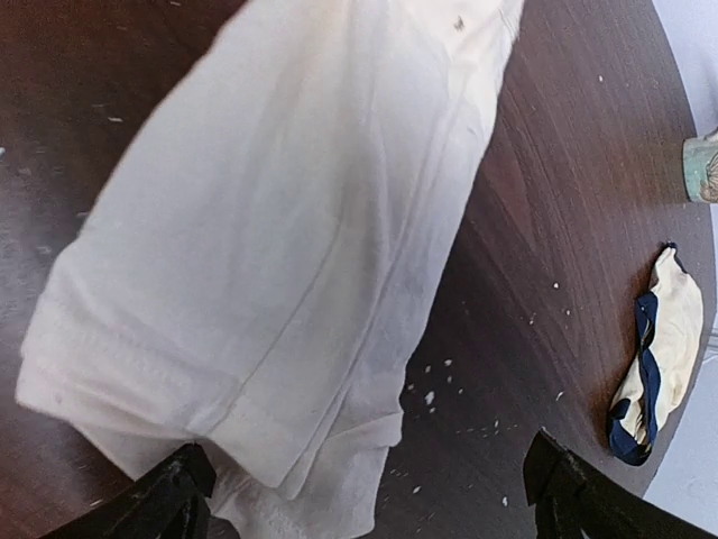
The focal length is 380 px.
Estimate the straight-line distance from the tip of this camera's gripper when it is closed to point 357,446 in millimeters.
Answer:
35

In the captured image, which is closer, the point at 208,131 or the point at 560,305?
the point at 208,131

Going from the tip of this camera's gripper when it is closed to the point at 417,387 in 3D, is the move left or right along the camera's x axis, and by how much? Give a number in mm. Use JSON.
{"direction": "right", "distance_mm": 18}

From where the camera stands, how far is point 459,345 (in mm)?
147

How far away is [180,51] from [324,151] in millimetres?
54

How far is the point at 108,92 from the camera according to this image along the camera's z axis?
0.081 metres

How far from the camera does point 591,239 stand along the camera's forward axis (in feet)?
0.640

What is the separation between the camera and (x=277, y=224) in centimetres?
10.6

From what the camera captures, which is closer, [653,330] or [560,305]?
[560,305]

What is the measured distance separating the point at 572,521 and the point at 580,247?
0.508ft

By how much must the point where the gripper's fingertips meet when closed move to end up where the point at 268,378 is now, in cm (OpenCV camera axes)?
(-3.1, -2.1, 1.8)

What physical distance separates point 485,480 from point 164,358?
16.0 centimetres

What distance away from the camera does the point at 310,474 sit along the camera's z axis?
0.384 ft

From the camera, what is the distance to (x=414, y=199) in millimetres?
123

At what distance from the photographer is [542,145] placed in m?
0.167

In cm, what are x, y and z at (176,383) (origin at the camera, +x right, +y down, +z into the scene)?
(-5.3, 3.3, 9.6)

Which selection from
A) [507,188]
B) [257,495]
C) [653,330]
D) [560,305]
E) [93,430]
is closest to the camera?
[93,430]

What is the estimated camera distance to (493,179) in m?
0.150

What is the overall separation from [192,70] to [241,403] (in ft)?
0.328

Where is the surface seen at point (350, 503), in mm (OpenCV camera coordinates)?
(-5, 90, 125)

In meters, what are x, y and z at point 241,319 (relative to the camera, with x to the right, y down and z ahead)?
(-0.035, 0.015, 0.105)

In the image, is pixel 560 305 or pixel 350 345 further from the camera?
pixel 560 305

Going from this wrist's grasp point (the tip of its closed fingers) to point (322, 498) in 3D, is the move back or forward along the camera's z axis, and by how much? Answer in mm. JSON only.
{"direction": "forward", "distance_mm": 28}

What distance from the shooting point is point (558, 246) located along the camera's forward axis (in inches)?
6.96

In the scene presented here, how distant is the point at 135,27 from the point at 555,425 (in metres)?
0.268

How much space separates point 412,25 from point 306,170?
0.063m

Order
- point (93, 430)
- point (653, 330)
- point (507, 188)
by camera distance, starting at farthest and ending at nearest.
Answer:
point (653, 330) > point (507, 188) > point (93, 430)
